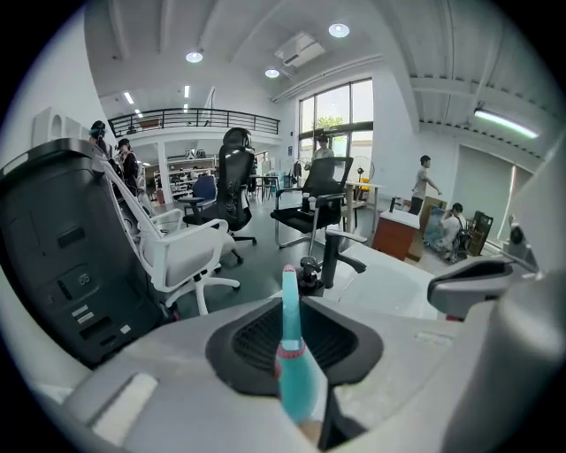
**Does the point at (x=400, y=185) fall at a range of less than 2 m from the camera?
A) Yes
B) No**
B) No

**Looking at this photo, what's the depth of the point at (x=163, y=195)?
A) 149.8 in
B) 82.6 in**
A) 149.8 in

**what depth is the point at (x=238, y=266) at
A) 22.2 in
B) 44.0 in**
B) 44.0 in

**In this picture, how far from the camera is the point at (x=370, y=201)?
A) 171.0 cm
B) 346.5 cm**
B) 346.5 cm

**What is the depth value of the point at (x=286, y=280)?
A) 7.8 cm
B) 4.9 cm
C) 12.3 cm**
C) 12.3 cm

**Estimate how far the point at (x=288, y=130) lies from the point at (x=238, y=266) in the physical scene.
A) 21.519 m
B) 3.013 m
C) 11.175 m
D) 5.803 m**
D) 5.803 m

